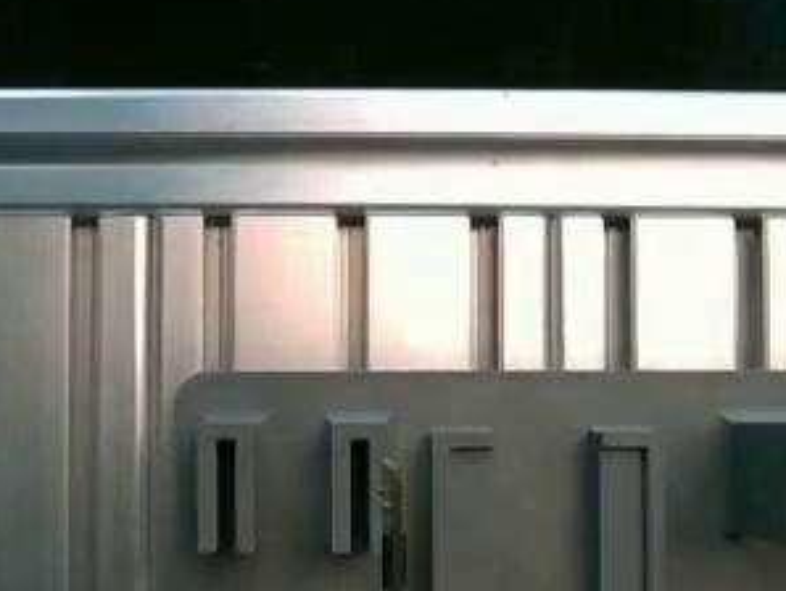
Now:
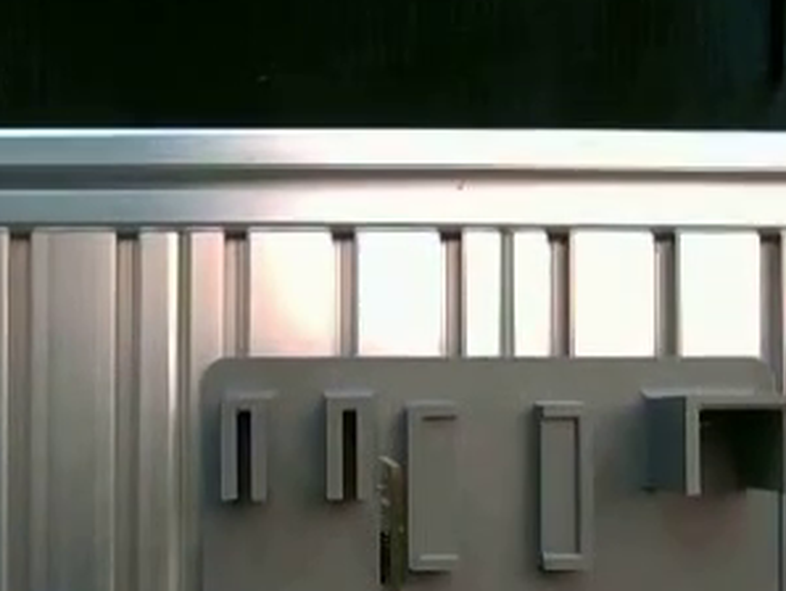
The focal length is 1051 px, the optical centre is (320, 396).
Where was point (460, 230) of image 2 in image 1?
[495, 214]
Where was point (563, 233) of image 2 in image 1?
[622, 218]
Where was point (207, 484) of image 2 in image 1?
[181, 531]
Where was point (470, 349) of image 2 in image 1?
[508, 362]
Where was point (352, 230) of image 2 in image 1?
[361, 214]
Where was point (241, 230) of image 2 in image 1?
[224, 214]
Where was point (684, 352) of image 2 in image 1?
[772, 366]
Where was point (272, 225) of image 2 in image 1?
[263, 208]
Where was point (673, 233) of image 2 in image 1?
[759, 218]
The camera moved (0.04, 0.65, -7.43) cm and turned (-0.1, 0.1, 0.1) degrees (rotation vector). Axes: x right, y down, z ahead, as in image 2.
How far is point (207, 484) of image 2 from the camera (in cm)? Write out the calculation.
Same point in image 1: (181, 531)
Lens distortion: small
With the camera's turn undone = (181, 531) rotated by (0.1, -0.1, -0.1) degrees = (179, 529)
Disparity in y = 529 - 484 = 45 px
Pixels from centre = 529 - 396 = 133 px
Depth = (focal length × move down - pixels from centre × move ahead) / disparity = (1051 × 0.65 - 133 × (-7.43)) / 45 = (683.15 - (-988.19)) / 45 = 1671.34 / 45 = 37.1 cm
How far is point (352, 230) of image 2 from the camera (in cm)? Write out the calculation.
Same point in image 1: (361, 214)
Lens distortion: small
With the camera's turn undone = (361, 214) rotated by (0.1, -0.1, -0.1) degrees = (359, 212)
Disparity in y = 212 - 230 = -18 px
Pixels from centre = 212 - 396 = -184 px
Depth = (focal length × move down - pixels from centre × move ahead) / disparity = (1051 × 0.65 - (-184) × (-7.43)) / (-18) = (683.15 - 1367.12) / (-18) = -683.97 / (-18) = 38.0 cm
